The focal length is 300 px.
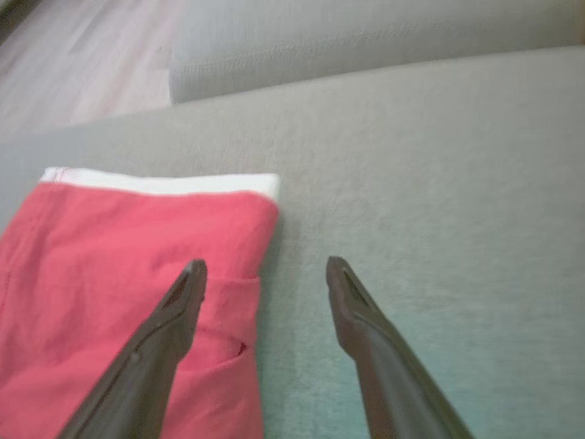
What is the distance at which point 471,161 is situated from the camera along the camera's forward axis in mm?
191

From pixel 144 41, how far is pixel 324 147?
1401 millimetres

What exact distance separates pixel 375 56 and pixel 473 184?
0.904 ft

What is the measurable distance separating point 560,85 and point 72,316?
0.34 meters

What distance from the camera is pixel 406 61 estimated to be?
391 mm

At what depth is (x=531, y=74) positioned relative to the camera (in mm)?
233

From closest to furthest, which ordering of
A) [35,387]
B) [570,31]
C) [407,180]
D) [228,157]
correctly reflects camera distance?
1. [35,387]
2. [407,180]
3. [228,157]
4. [570,31]

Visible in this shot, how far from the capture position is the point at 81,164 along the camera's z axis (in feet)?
0.85

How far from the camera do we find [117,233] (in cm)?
16.1

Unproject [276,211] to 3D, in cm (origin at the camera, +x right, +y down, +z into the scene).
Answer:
(-0.9, -0.4, 16.8)

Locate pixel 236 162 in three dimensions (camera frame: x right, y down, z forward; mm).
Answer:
(-42, -42, 223)

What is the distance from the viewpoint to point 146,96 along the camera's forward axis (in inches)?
40.26

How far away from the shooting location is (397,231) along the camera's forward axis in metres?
0.17

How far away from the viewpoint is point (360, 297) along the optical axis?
0.09 meters

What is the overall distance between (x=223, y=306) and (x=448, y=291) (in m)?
0.11

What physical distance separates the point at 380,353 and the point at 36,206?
0.673 feet

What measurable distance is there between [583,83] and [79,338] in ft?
1.16

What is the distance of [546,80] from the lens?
22.7cm

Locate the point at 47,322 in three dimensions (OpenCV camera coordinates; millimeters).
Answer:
(-127, 53, 138)

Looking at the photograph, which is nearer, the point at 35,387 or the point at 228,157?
the point at 35,387

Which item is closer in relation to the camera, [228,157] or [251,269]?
[251,269]

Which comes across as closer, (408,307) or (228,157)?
(408,307)

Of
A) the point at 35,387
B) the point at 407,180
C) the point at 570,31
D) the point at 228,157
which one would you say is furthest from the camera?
the point at 570,31
